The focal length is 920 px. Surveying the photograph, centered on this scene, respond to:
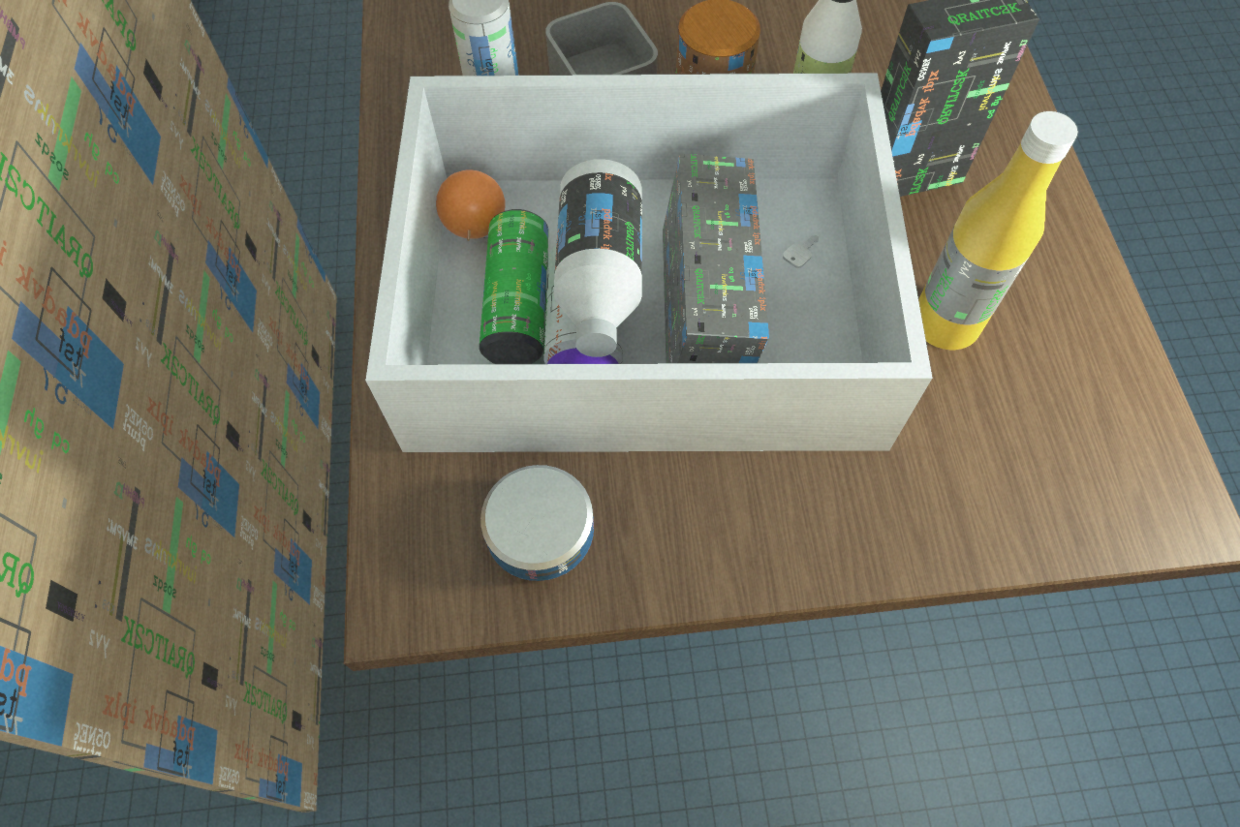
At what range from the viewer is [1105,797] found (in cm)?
141.5

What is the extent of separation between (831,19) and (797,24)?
21.0cm

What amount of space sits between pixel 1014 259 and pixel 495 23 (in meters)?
0.48

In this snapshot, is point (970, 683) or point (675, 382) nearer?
point (675, 382)

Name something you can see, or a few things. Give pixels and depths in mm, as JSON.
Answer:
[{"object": "key", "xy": [799, 253], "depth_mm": 839}]

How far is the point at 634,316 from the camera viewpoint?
2.665ft

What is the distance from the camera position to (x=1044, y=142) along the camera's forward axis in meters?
0.60

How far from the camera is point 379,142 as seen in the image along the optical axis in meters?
0.91

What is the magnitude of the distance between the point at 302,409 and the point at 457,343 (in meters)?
0.85

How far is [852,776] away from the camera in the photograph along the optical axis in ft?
4.70

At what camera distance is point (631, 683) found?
1.50 meters

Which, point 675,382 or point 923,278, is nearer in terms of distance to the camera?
point 675,382

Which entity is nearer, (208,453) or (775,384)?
(775,384)

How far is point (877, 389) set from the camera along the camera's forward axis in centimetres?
66.1

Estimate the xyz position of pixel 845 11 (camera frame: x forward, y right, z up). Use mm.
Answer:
(786, 193, 345)

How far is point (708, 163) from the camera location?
758 mm

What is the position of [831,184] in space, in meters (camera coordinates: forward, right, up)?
(0.880, 0.203, 0.220)

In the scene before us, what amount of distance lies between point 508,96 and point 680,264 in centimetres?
22.3
